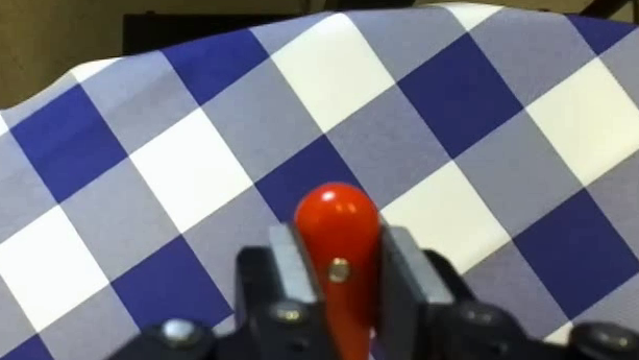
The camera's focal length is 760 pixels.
**Between the handle at (340, 235) and the spot at (109, 14), what's the distance? Tell me briefly.**
About 1.041 m.

**Between the spot at (424, 324) and the spot at (352, 310), what's the distance? Tell me briefly.**
About 0.031 m.

**Between the spot at (153, 134) and the spot at (490, 352), what's the distance? Tell me briefly.**
About 0.259 m.

**Between the spot at (531, 29) and the spot at (230, 193), what's the distance? Tell me briefly.**
About 0.159 m.

**Let me know the depth of the handle at (340, 235). Tell me briefly.**
Estimated at 0.168 m.

**Looking at this photo, is the spot at (490, 352) farther from the camera than the spot at (230, 193)? Answer yes or no.**
No

